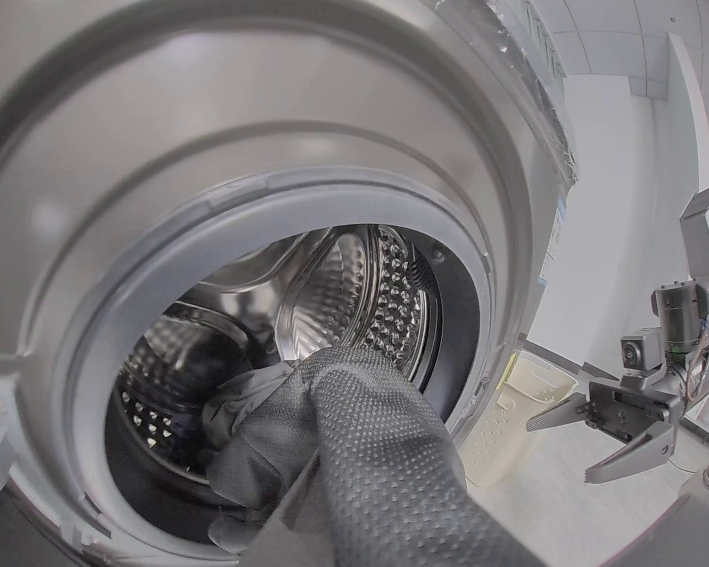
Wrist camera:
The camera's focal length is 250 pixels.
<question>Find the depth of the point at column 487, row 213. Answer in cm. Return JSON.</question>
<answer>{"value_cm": 15}</answer>
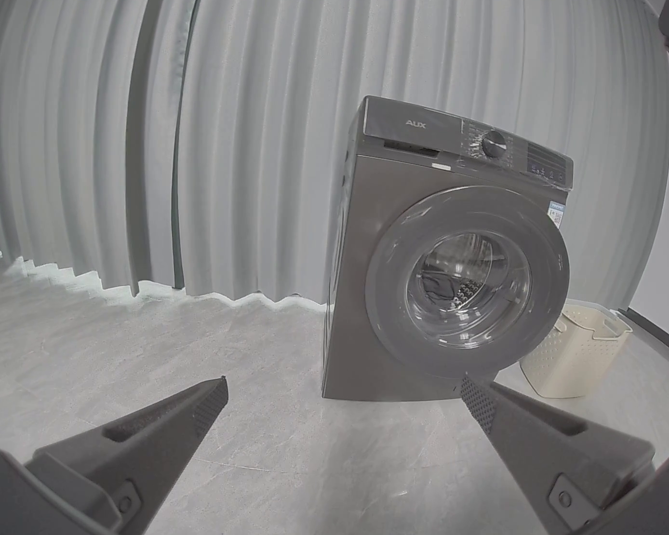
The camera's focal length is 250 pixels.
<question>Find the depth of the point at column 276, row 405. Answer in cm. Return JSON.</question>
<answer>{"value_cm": 72}</answer>
